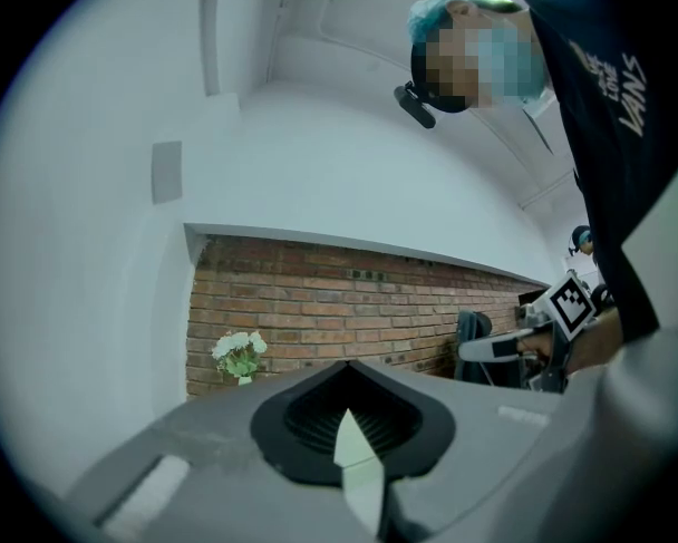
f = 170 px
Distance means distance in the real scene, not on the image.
(1) How far from pixel (357, 267) is pixel (303, 258)?
Solution: 10.3 inches.
(2) Estimate how far from the lens pixel (252, 157) is.
Solution: 26.4 inches.
(3) Find the depth of pixel (441, 361).
Solution: 30.7 inches.
(4) Can you tell me whether pixel (357, 267) or pixel (336, 222) is closer to the camera?
Solution: Pixel (336, 222).
